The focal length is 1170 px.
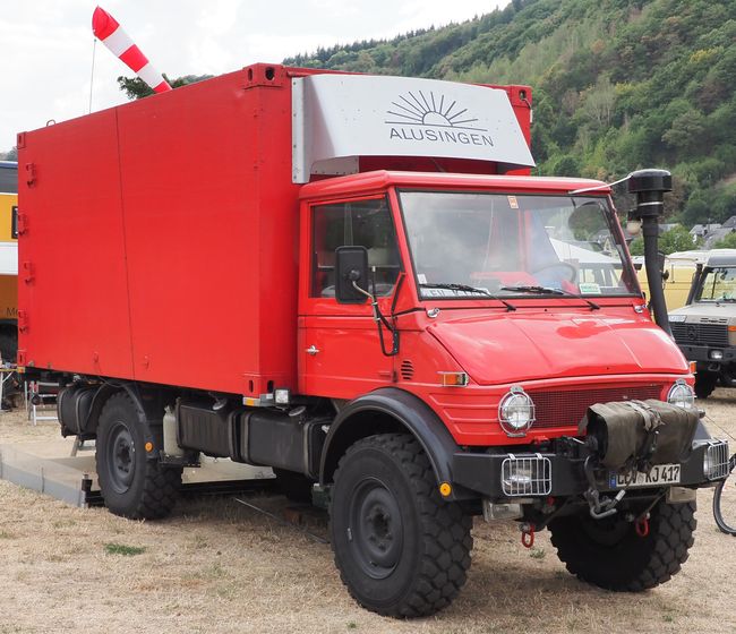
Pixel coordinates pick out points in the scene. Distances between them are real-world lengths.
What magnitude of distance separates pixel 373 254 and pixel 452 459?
1484 mm

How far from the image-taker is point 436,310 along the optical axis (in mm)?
6590

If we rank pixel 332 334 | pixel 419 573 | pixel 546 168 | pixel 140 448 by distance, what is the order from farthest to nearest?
pixel 546 168 → pixel 140 448 → pixel 332 334 → pixel 419 573

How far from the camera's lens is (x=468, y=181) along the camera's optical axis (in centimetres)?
714

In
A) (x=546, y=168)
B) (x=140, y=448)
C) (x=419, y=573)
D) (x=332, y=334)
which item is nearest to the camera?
(x=419, y=573)

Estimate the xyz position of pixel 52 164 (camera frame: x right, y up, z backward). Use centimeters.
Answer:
(-283, 137, -1048)

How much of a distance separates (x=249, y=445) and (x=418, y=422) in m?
2.23

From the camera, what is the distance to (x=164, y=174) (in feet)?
29.1

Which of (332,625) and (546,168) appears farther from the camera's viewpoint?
(546,168)

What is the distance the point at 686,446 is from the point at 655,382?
1.44ft

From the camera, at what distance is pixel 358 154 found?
7.40 meters

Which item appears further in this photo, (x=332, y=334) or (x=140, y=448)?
(x=140, y=448)

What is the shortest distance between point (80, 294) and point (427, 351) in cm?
466

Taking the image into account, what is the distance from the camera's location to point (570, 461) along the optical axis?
6.14 m

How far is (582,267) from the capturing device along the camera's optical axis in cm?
735

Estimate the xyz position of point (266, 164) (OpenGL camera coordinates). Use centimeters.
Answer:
(-66, 100, -762)

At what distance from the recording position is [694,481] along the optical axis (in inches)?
256

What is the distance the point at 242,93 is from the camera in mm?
7805

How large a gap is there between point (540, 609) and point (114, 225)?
4833mm

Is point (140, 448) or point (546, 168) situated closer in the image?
point (140, 448)

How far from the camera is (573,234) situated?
7.43m

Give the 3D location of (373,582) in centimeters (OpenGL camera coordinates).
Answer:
(3, -150, -659)

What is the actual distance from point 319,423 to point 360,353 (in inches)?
30.1
